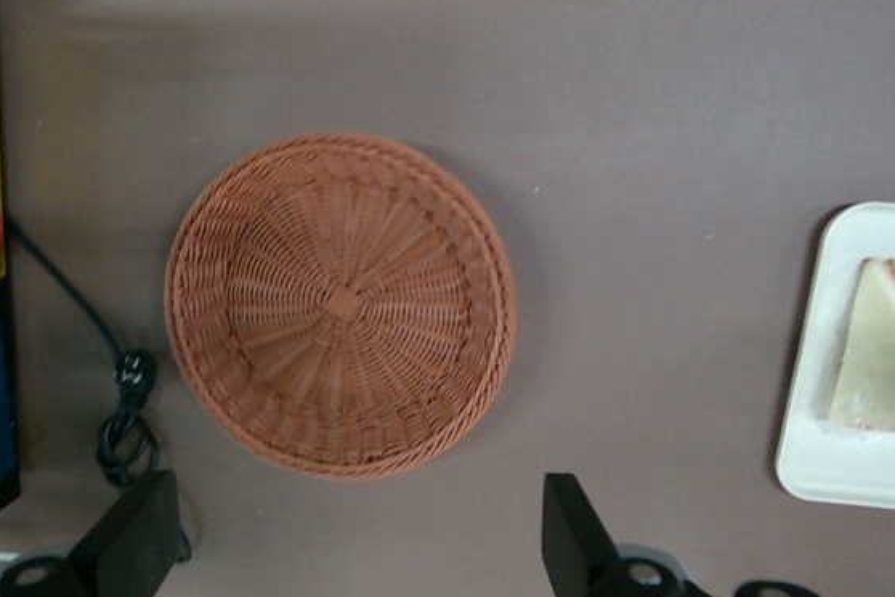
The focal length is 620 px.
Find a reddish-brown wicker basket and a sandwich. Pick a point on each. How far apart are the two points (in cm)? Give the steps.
Reddish-brown wicker basket: pixel (337, 302), depth: about 54.8 cm
Sandwich: pixel (876, 373), depth: about 52.8 cm
Gap across the image: about 46.6 cm
Depth gap = 54.8 - 52.8 = 2.0 cm
Straight-line distance = sqrt(gap across the image^2 + depth gap^2) = sqrt(46.6^2 + 2.0^2) = 46.6 cm
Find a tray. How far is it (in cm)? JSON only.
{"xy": [842, 475], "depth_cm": 55.0}
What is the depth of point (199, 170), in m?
0.55
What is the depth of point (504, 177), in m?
0.53
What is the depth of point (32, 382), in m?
0.61
